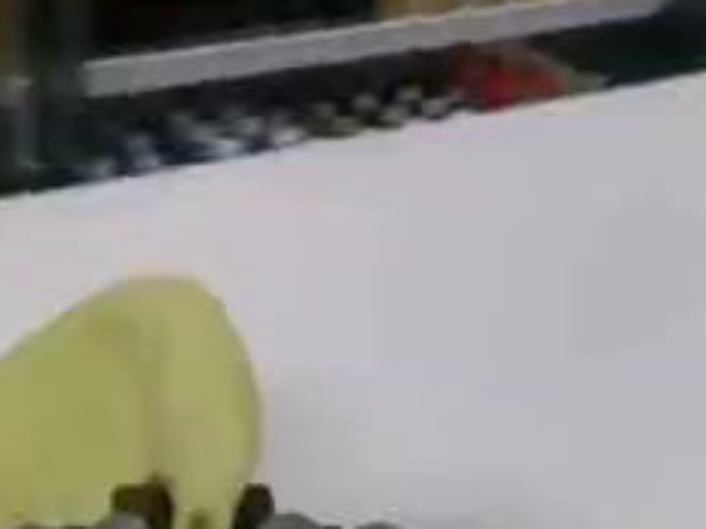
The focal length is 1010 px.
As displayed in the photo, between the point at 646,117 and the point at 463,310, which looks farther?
the point at 646,117

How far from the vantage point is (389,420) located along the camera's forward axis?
16.71 inches

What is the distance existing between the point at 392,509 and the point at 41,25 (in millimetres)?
756

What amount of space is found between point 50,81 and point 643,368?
0.72 meters

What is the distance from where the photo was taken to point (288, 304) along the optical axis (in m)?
0.51

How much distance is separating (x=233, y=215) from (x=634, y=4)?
104.9 cm

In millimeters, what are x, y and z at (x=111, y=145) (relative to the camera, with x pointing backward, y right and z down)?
(-1328, -326, -161)

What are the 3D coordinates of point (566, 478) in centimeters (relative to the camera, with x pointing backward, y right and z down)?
(-40.1, 7.6, 7.9)

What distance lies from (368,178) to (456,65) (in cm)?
93.5

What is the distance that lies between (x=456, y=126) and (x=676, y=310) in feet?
0.91

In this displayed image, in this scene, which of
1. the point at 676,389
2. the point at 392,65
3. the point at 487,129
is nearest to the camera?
the point at 676,389

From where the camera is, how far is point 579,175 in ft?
2.26

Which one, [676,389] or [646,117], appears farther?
[646,117]

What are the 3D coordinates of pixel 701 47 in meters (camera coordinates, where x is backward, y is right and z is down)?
(-1.561, 0.478, -0.308)

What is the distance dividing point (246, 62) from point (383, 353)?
774mm

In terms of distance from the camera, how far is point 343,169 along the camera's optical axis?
67.7cm

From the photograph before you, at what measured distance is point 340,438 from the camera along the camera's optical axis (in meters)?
0.41

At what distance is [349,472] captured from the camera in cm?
39.0

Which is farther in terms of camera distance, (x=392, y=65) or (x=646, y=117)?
(x=392, y=65)

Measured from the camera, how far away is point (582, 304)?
20.90 inches

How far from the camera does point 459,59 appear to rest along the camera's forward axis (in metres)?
1.57

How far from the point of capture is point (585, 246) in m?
0.59

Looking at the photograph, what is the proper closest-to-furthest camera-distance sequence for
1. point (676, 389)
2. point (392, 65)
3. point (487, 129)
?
point (676, 389), point (487, 129), point (392, 65)
